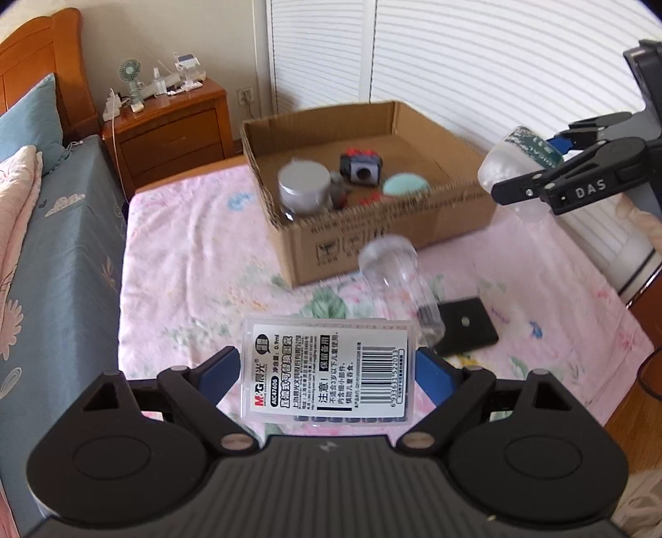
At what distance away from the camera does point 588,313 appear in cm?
25.7

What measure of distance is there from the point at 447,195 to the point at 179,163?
1.077 meters

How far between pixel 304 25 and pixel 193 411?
1266 millimetres

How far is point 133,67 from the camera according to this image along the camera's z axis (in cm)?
79.6

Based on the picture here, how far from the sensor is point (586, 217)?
1.344 feet

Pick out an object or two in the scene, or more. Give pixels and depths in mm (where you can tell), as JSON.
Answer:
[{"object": "black flat plate", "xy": [467, 327], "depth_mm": 247}, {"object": "clear refill case", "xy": [327, 371]}]

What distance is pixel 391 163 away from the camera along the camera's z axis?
400 mm

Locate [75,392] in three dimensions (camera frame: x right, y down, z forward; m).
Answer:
(-0.332, 0.152, 0.284)

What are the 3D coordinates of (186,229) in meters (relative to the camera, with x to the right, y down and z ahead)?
(-0.169, -0.057, 0.341)

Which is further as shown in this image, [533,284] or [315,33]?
[315,33]

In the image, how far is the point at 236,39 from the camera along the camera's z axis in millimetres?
1078

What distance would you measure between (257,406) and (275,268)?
0.191 metres

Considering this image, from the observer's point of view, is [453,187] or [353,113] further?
[353,113]

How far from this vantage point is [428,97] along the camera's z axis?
60.9 centimetres

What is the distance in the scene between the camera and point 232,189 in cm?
38.9

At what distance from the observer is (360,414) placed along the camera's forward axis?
0.396 feet

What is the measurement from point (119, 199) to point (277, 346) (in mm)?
1081

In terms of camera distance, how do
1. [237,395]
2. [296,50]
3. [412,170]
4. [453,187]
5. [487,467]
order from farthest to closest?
[296,50]
[412,170]
[453,187]
[237,395]
[487,467]
